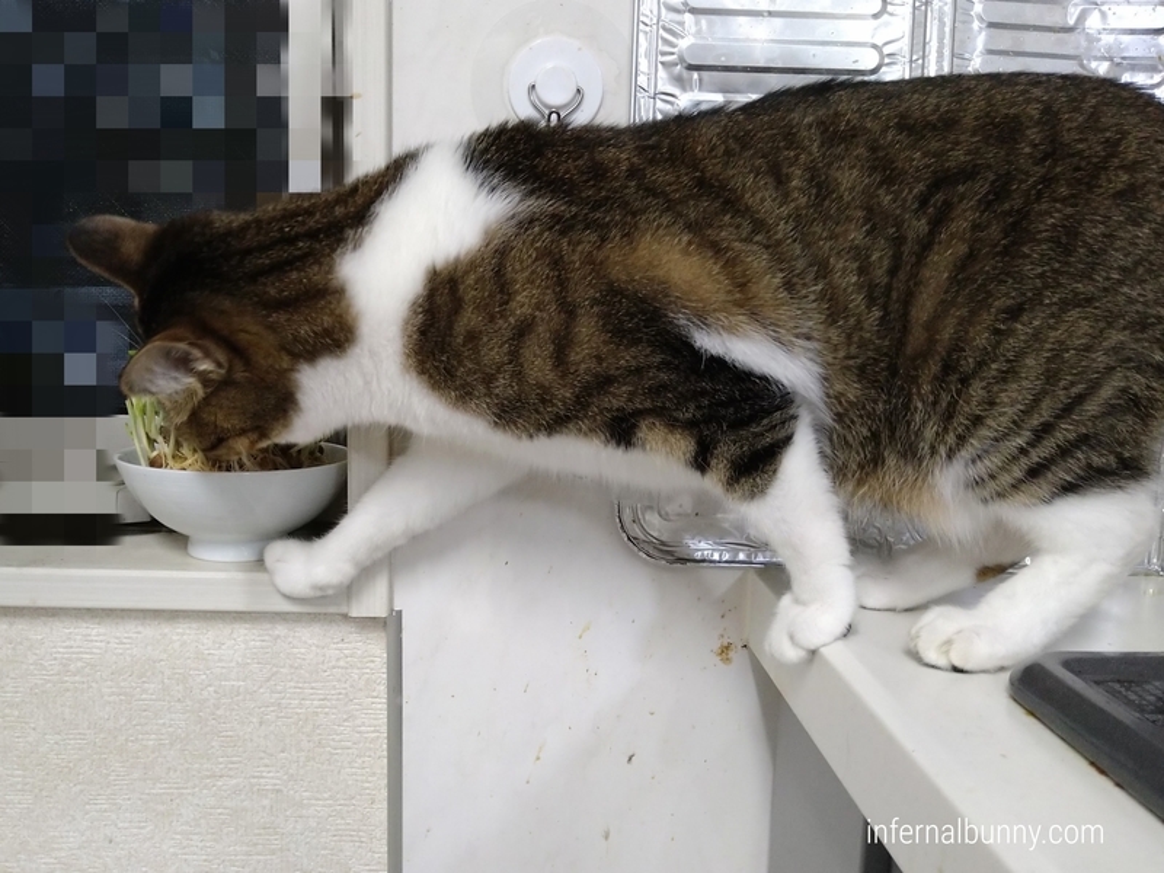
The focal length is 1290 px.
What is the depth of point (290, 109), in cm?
67.6
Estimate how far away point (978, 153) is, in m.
0.584
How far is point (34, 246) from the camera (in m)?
0.700
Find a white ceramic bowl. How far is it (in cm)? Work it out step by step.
Position in the image: (233, 504)
Edges: (143, 504), (338, 492)
Size in the image = √((338 - 143)² + (504 - 492)²) = 195 px
Physical size ≈ 9.8 cm
Distance from the camera = focal length · physical size / size in the image = 1290 · 9.8 / 195 = 64.8 cm
